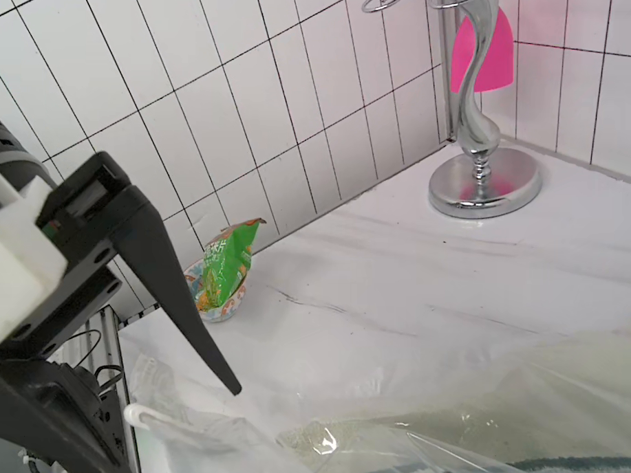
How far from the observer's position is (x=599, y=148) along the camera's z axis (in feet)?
2.44

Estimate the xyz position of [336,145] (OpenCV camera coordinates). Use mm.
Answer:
(31, -150, 864)

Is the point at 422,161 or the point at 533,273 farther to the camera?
the point at 422,161

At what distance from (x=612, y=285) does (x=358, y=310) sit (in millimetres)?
281

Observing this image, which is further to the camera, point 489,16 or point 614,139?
point 614,139

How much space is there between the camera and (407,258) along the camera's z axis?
693 millimetres

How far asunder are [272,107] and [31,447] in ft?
2.25

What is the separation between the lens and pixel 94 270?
0.539 ft

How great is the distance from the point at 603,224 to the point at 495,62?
249mm

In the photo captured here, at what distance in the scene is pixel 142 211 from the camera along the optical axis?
0.562ft

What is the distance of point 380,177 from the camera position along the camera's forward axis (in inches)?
36.94

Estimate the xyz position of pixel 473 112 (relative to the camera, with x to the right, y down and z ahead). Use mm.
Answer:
(212, -158, 703)

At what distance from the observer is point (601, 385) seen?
470mm

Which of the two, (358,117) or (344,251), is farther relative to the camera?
(358,117)

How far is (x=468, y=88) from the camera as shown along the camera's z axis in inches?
26.95

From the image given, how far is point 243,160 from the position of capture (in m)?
0.79

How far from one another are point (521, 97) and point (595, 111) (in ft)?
0.40

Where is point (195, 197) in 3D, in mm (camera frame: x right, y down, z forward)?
(-207, -61, 772)

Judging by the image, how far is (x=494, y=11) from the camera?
62.2 centimetres

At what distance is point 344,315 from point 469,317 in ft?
0.50

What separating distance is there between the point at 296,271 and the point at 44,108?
0.43 meters

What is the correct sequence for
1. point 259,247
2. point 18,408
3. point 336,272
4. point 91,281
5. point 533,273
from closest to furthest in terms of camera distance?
1. point 18,408
2. point 91,281
3. point 533,273
4. point 336,272
5. point 259,247

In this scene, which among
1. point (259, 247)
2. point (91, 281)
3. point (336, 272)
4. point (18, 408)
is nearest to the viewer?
point (18, 408)
